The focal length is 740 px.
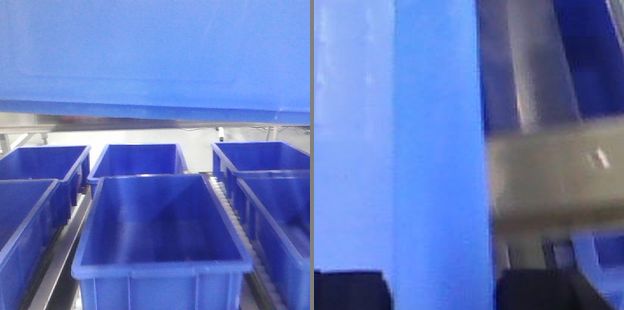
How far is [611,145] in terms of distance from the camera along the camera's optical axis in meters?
0.342

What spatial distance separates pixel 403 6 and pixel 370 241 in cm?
14.8

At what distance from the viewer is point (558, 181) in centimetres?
33.6

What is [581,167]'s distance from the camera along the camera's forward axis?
34.0cm

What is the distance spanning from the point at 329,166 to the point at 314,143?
0.012 meters

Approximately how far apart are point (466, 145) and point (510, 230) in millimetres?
197

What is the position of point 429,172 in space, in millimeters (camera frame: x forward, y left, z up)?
(130, 7, -3)

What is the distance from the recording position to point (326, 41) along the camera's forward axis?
12.47 inches

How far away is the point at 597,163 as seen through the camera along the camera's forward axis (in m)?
0.342

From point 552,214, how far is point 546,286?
22.9cm

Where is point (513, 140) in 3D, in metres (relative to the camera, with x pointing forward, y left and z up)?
(0.325, -0.019, 0.006)

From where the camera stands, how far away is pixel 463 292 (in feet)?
0.366

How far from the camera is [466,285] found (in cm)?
11.3

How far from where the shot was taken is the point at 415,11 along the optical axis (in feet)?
0.492

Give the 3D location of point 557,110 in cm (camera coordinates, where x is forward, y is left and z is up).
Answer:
(36.4, -4.3, 2.2)

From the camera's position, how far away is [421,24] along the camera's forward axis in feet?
0.486
